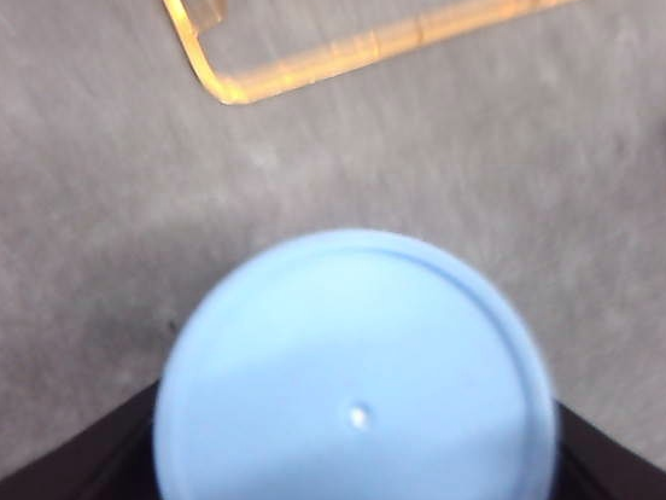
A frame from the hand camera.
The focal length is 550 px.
Measure the straight-line distance from the spot at pixel column 311, row 262 to the spot at pixel column 136, row 149.
[A] 1.4 inches
[B] 5.5 inches
[C] 2.7 inches
B
How far from the camera would you say the spot at pixel column 566, row 475 is?
[A] 6.5 inches
[B] 3.4 inches
[C] 1.8 inches
B
How far into the scene is the spot at pixel column 483, row 238, counting from the camera?
[A] 8.3 inches
[B] 19.4 inches
[C] 12.7 inches
A
Give the depth of the spot at pixel column 177, row 426 relative to the camera.
[A] 3.1 inches
[B] 5.4 inches
A
I need to know which of the spot at pixel column 519, row 275 and the spot at pixel column 551, row 36 is farther from the camera.
[A] the spot at pixel column 519, row 275
[B] the spot at pixel column 551, row 36
B
Do you think the spot at pixel column 311, row 262 or the spot at pixel column 136, row 149 is closer to the camera?
[A] the spot at pixel column 311, row 262
[B] the spot at pixel column 136, row 149
A
what's the real distance the spot at pixel column 483, row 238 to the spot at pixel column 177, row 426
[A] 6.2 inches
[B] 2.9 inches
[C] 1.4 inches
A
